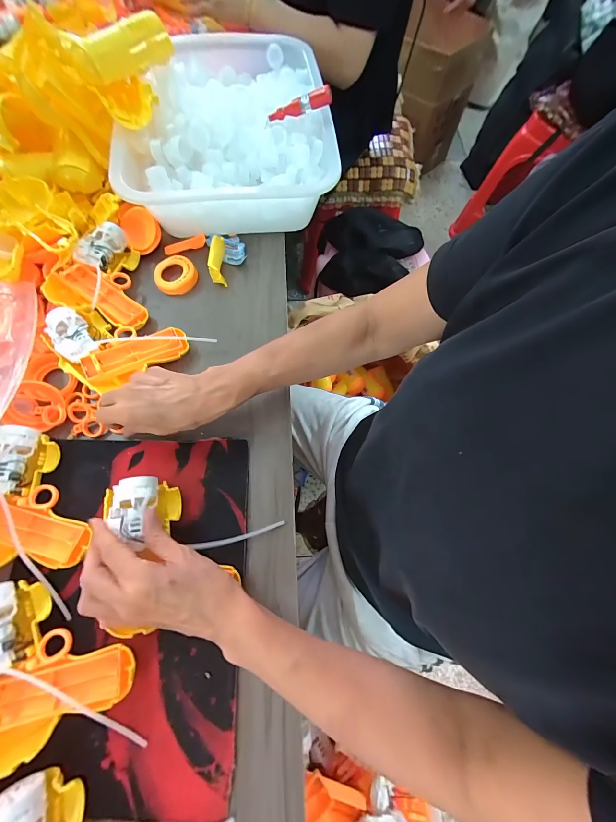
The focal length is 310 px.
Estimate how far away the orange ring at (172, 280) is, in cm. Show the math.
Endpoints: (153, 275), (198, 275)
Real size: about 6.4 cm
Size in pixels = 198 - 153 = 45 px
Distance from the camera = focal length * real size / size in pixels = 310 * 6.4 / 45 = 44.1 cm
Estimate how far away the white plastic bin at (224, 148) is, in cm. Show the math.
Endpoints: (110, 143), (337, 143)
Real size: about 35.6 cm
Size in pixels = 337 - 110 = 227 px
Distance from the camera = focal length * real size / size in pixels = 310 * 35.6 / 227 = 48.6 cm
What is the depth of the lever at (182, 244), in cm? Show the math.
Endpoints: (164, 252), (206, 239)
Real size: about 6.6 cm
Size in pixels = sqrt((206 - 164)^2 + (252 - 239)^2) = 44 px
Distance from the camera = focal length * real size / size in pixels = 310 * 6.6 / 44 = 46.5 cm
